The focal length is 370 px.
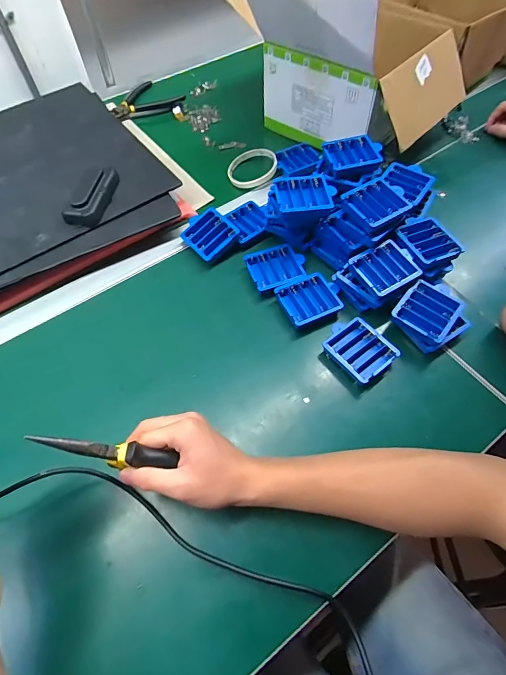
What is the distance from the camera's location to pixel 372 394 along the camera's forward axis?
42.8 centimetres

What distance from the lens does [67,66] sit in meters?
0.950

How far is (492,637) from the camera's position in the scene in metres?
0.421

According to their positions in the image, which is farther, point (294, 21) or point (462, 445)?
point (294, 21)

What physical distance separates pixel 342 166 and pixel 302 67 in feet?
0.628

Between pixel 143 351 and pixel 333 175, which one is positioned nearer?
pixel 143 351

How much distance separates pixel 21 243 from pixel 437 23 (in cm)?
73.7

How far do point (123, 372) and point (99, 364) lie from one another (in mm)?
30

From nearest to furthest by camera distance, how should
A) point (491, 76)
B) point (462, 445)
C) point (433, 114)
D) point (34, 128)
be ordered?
point (462, 445)
point (433, 114)
point (34, 128)
point (491, 76)

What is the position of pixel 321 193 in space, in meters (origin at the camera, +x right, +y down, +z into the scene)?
(0.089, -0.188, 0.485)

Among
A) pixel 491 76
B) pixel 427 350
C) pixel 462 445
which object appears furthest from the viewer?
pixel 491 76

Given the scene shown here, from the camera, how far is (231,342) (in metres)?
0.452

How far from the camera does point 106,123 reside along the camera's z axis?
24.68 inches

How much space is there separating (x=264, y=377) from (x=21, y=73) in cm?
99.3

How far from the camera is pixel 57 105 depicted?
650 mm

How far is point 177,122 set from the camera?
0.713m

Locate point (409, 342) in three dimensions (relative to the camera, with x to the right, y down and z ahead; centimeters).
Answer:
(19.4, 0.6, 46.0)

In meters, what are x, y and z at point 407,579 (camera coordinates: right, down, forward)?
(0.192, 0.303, 0.465)

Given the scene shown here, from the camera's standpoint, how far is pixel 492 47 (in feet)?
2.130

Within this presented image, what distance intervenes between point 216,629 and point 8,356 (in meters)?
0.347

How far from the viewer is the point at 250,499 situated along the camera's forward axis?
0.329 meters

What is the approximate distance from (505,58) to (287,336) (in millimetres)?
713

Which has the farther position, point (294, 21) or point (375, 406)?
point (294, 21)
